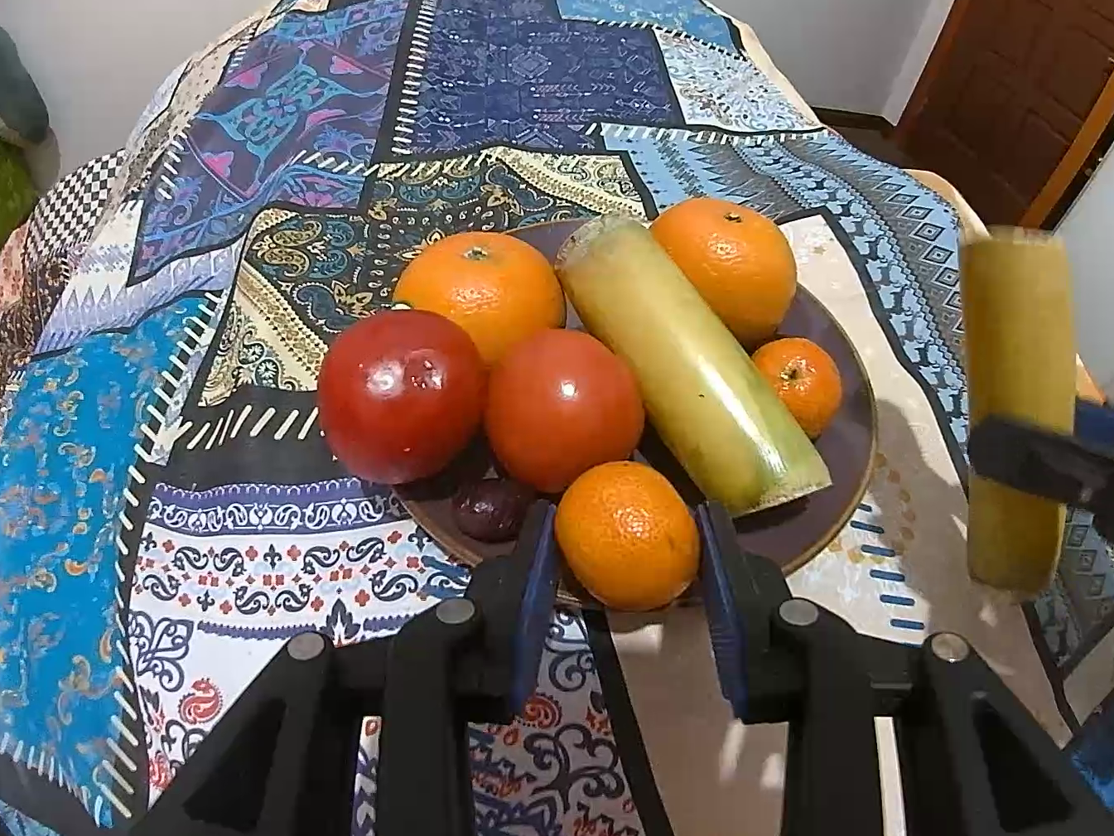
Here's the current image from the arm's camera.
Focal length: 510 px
1. The plate at [796, 530]: which way does the small orange at [626, 533] have to move to get there, right or left?
right
2. If the robot picked up the tangerine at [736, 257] and carried it over to the plate at [796, 530], would it move up or down in the image?
down
3. Based on the photo, is the small orange at [626, 533] narrow enough to grip with fingers that open to 0.01 m? (yes/no)
no
4. compared to the small orange at [626, 533], is the tangerine closer to or farther from the camera?
farther
5. Which vertical direction in the frame gets the tangerine over to the small orange at [626, 533]?
down
6. In comparison to the small orange at [626, 533], how is the plate at [796, 530] placed relative to the camera: closer or farther?
farther
7. Which way should someone move the tangerine so it appears centred left-to-right in the photo, with the camera unchanged?
left
